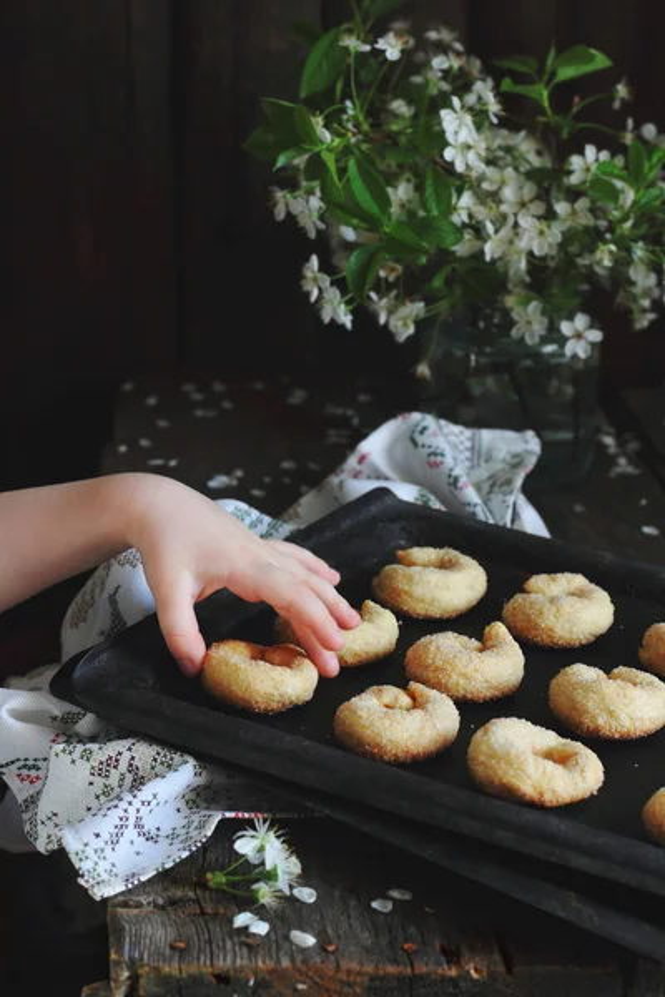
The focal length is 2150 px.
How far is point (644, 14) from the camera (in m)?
1.522
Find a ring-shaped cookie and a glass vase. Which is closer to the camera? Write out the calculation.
Ring-shaped cookie: at (532, 763), depth ~ 96.6 cm
Glass vase: at (514, 392), depth ~ 141.8 cm
Depths: 96.6 < 141.8
Answer: ring-shaped cookie
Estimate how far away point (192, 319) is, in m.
1.660
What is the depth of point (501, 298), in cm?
136.4
